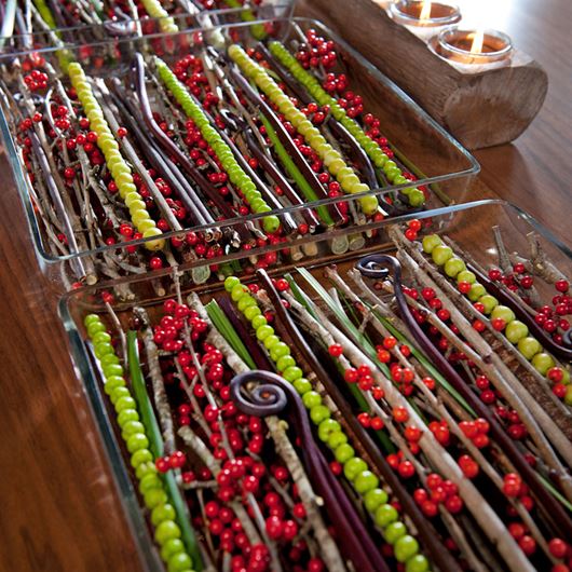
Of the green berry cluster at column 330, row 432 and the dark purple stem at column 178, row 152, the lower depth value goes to the green berry cluster.
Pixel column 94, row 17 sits 1.006 metres from the camera.
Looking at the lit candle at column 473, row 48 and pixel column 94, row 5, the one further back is pixel column 94, row 5.
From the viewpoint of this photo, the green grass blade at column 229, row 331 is 0.684 metres away.
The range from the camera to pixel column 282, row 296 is 0.704 metres.
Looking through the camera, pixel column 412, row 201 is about 0.780 metres away.
